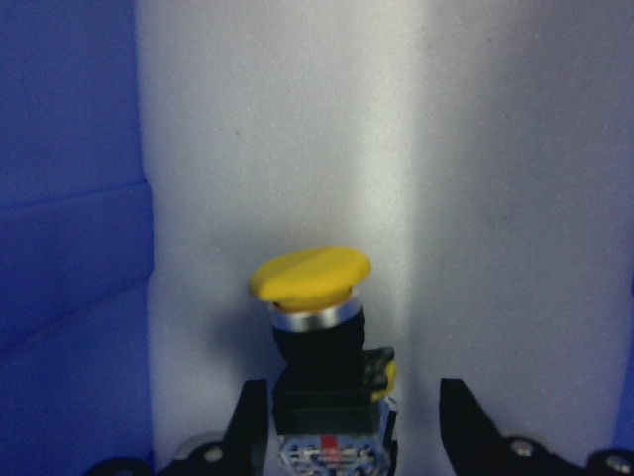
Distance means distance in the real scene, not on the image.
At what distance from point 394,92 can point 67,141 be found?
10.2 cm

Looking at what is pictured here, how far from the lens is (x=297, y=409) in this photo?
13.8 cm

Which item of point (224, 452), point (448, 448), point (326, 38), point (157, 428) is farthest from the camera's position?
point (157, 428)

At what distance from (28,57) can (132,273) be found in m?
0.07

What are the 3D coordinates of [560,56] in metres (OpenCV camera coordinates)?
(0.079, -0.060, 0.150)

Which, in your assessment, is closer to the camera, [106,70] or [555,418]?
[106,70]

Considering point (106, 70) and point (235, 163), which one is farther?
point (235, 163)

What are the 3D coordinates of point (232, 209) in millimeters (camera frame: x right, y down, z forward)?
(-31, -10, 167)

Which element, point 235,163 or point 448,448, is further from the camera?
point 235,163

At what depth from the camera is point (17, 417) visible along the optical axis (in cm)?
11.1

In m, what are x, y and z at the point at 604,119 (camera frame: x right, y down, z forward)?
(0.095, -0.039, 0.153)

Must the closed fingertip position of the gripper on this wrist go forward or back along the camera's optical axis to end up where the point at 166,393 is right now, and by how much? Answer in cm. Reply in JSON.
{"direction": "forward", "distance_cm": 2.2}

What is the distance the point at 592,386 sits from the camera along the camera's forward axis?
16.9 centimetres

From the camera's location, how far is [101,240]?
13.9cm

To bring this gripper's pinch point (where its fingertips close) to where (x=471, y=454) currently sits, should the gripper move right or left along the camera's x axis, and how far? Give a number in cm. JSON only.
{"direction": "right", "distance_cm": 2.6}

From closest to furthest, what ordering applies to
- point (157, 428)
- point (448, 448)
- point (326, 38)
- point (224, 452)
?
point (224, 452) → point (448, 448) → point (326, 38) → point (157, 428)

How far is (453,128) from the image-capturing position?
0.515 ft

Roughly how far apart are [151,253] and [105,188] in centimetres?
3.5

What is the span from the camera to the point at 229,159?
16.4 cm

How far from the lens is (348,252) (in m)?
0.16

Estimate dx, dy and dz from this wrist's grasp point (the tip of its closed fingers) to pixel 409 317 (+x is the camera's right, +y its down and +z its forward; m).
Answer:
(0.022, -0.028, 0.010)

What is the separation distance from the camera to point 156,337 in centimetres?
17.8

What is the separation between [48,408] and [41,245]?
0.144 ft

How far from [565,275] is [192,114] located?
14.3 centimetres

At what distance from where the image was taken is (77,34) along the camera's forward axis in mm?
126

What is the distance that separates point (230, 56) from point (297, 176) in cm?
4.7

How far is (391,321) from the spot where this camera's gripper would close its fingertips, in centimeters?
3.2
